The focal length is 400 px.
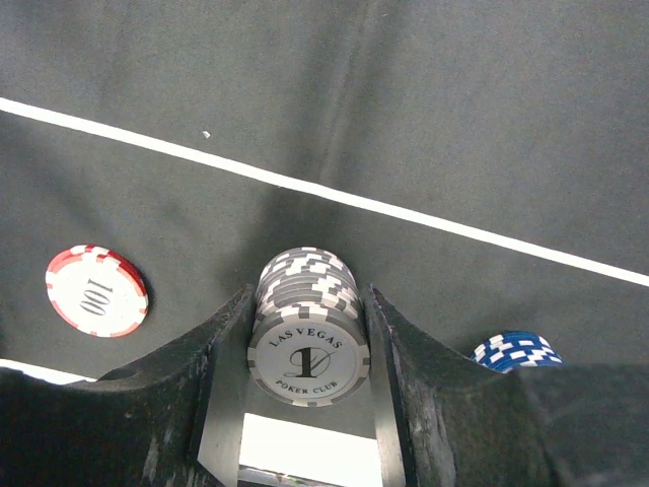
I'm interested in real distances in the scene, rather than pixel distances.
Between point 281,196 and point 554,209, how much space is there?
10.4 cm

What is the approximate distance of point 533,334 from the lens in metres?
0.175

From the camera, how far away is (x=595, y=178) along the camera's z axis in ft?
0.475

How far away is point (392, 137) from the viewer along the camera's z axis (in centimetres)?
13.9

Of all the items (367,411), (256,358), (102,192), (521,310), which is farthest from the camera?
(367,411)

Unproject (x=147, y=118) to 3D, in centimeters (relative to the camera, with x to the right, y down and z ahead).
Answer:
(-6.2, -4.4, 13.7)

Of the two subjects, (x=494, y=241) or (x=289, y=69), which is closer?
(x=289, y=69)

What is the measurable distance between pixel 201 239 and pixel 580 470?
14.7 cm

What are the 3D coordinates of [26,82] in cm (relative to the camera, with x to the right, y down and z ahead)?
(-10.1, -5.5, 13.3)

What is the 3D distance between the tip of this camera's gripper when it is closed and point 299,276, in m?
0.015

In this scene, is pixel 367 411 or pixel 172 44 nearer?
pixel 172 44

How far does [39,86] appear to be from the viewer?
13.3cm

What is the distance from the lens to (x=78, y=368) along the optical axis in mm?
188

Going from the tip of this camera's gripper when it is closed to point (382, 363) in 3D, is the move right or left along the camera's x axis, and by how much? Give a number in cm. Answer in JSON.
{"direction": "right", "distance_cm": 1.9}

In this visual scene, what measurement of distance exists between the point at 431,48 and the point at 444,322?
109mm

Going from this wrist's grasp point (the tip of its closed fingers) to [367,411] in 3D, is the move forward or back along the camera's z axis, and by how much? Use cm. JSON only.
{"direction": "forward", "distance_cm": 4.9}

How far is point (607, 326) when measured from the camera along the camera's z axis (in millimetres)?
173

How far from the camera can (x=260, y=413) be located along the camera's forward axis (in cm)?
20.0

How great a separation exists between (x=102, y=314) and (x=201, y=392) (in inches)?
4.41

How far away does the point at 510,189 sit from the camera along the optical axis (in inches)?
5.79

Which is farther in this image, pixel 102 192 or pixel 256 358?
pixel 102 192

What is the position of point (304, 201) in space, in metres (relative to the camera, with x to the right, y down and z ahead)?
(-0.008, -0.017, 0.150)

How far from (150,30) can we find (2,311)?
0.140 metres

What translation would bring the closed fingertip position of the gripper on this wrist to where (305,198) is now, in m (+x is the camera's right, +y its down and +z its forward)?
(-0.002, -0.037, 0.000)

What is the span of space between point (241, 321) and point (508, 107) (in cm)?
11.2

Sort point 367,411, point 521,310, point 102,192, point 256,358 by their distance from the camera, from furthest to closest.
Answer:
point 367,411
point 521,310
point 102,192
point 256,358

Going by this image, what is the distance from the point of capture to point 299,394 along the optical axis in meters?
0.132
